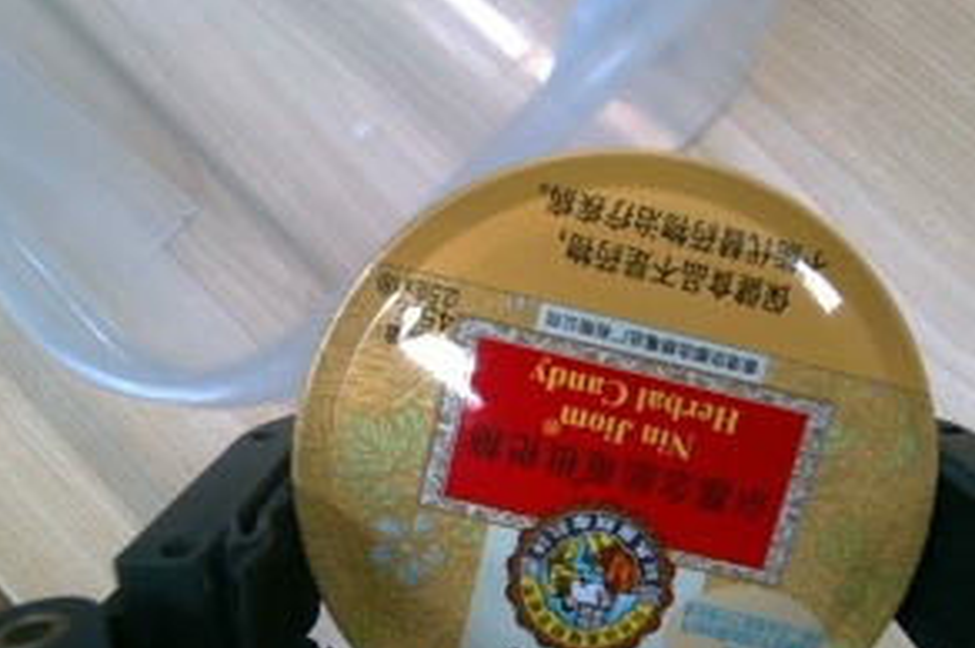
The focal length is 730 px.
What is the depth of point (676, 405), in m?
0.072
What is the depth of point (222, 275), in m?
0.216
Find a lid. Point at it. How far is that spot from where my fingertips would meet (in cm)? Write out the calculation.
Where the fingertips would meet: at (593, 440), depth ≈ 11.2 cm
Lid: at (612, 469), depth ≈ 7.3 cm
Ahead = object depth - fingertip depth = 7.3 - 11.2 = -3.9 cm
Right of the fingertips ≈ -0.1 cm
Down from the fingertips ≈ 0.1 cm
Total distance = √(ahead² + right² + down²) = √((-3.9)² + (-0.1)² + 0.1²) = 3.9 cm
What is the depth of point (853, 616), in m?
0.076
